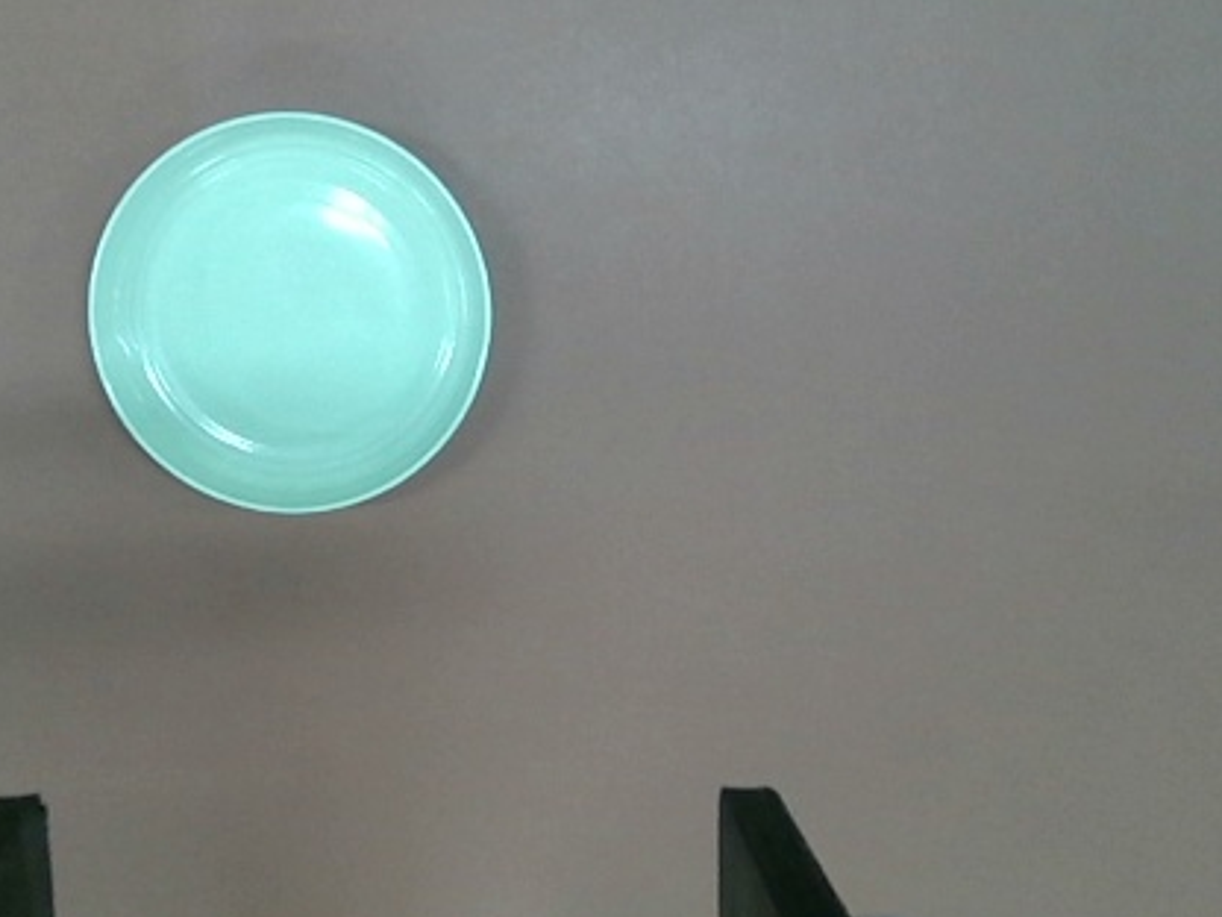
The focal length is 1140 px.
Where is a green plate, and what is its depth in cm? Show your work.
Location: (286, 292)
Edges: (146, 170), (431, 455)
Size in pixels = √((431 - 146)² + (455 - 170)²) = 403 px
Real size ≈ 19.8 cm
Distance from the camera = focal length × real size / size in pixels = 1140 × 19.8 / 403 = 56.0 cm
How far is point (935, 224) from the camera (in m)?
0.59
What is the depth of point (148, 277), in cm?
57.5
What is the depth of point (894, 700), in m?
0.62
